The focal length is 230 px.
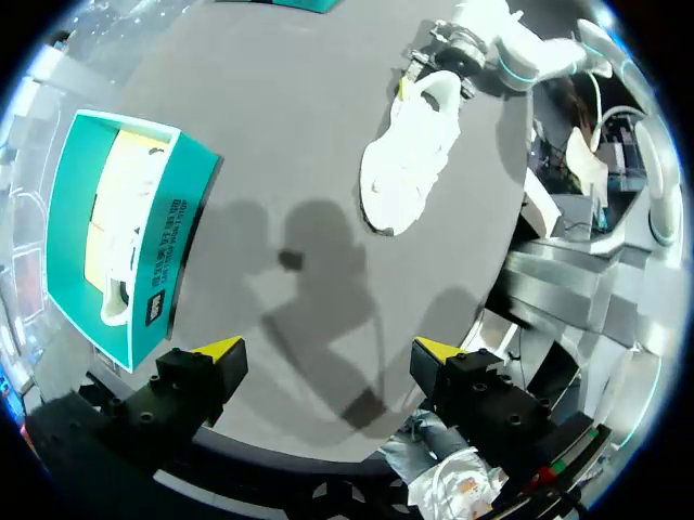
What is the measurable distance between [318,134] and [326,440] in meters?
0.695

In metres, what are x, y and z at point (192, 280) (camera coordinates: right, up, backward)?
(-0.258, -0.036, -0.344)

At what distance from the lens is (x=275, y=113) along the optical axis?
1.036 feet

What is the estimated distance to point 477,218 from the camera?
411mm

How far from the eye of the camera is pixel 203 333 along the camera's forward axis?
365mm

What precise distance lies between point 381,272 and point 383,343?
0.485ft

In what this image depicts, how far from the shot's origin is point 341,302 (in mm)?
395

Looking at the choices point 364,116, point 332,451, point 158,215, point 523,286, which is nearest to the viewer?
point 158,215

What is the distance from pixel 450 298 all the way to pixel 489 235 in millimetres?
166

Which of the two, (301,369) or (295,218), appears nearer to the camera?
(295,218)

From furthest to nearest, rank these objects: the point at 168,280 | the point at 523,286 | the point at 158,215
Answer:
the point at 523,286 → the point at 168,280 → the point at 158,215

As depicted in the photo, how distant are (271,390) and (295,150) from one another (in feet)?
1.519

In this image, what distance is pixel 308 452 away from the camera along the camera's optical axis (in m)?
0.472

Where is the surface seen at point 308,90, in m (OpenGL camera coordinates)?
(-0.053, 0.291, -0.315)

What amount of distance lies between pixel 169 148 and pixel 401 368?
55.3cm

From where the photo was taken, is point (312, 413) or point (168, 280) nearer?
point (168, 280)

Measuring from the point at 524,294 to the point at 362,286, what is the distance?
26.27 inches

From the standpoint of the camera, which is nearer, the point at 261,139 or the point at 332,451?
the point at 261,139

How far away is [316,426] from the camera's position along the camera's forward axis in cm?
45.0

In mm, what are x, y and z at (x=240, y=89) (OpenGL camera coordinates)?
(-174, 298, -293)

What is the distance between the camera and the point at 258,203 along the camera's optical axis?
34.2cm

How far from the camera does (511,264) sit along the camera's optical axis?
677mm

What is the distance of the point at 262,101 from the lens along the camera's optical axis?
307 millimetres
